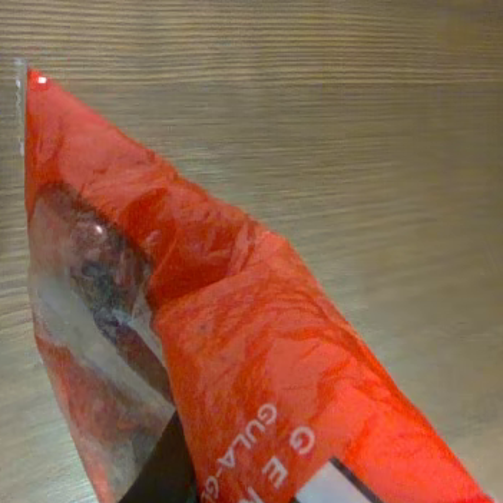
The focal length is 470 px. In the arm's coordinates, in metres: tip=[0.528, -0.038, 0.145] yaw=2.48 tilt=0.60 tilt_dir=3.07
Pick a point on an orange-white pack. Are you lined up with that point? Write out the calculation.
Orange-white pack: pixel (191, 324)
Going straight down, the gripper lands at: (97, 296)
Error right in the image: about -0.017 m, ignoring height (the point only appears right of the landing spot because of the viewpoint)
Error up in the image: about 0.026 m, ignoring height (the point only appears below the landing spot because of the viewpoint)
Image right, in the arm's axes = (cos(yaw), sin(yaw)) = (cos(2.48), sin(2.48)) = (-0.789, 0.614)
Image up, in the arm's axes = (-sin(yaw), cos(yaw)) = (-0.614, -0.789)
Move = error right * image right + error up * image up = -0.017 * (-0.789, 0.614) + 0.026 * (-0.614, -0.789) = (-0.003, -0.031) m
Goal = tip + move = (0.528, -0.038) + (-0.003, -0.031) = (0.525, -0.069) m
Distance to move = sqrt((-0.003)^2 + (-0.031)^2) = 0.031 m
Lined up (within 0.02 m)? 0.031 >= 0.02, so no
